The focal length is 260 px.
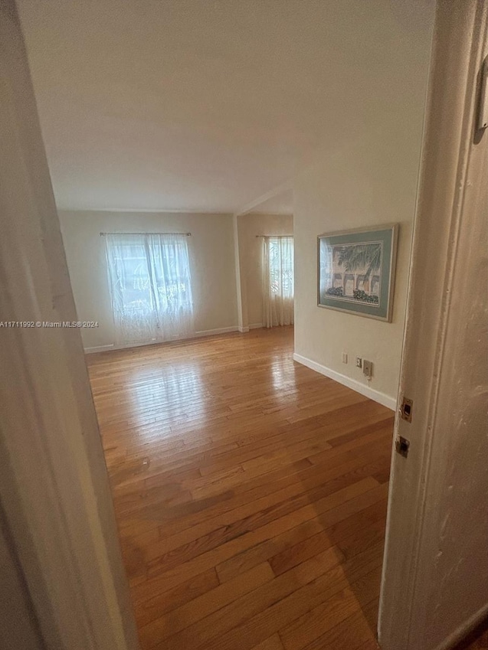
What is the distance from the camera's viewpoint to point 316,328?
3.14 m

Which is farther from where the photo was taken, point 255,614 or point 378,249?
point 378,249

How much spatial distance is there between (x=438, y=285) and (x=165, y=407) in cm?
257

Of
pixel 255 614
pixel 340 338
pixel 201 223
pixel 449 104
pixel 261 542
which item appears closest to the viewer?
pixel 449 104

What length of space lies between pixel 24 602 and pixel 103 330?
4633 mm

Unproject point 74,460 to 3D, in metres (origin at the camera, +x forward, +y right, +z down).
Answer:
(0.44, -0.28, 0.23)

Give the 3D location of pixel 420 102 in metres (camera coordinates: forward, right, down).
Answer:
(1.72, 1.16, -1.45)

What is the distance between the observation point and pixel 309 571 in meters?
1.17

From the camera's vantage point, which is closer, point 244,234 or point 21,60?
point 21,60

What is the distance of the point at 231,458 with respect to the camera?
6.14ft

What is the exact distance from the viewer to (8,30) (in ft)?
1.10

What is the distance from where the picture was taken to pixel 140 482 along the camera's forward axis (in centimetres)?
171

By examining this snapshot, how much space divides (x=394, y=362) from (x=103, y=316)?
434 centimetres

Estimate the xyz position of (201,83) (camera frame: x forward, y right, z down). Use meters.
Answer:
(1.45, -0.23, -1.34)

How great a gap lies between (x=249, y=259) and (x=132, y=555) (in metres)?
4.67

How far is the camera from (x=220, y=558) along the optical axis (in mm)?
1241

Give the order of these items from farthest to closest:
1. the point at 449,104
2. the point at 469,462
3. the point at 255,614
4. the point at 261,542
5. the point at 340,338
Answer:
the point at 340,338
the point at 261,542
the point at 255,614
the point at 469,462
the point at 449,104

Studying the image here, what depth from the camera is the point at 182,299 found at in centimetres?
489

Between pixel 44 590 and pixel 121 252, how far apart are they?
458cm

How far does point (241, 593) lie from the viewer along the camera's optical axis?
3.63 ft

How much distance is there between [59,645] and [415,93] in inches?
107

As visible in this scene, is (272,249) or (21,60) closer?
(21,60)

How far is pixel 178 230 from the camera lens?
15.4 ft
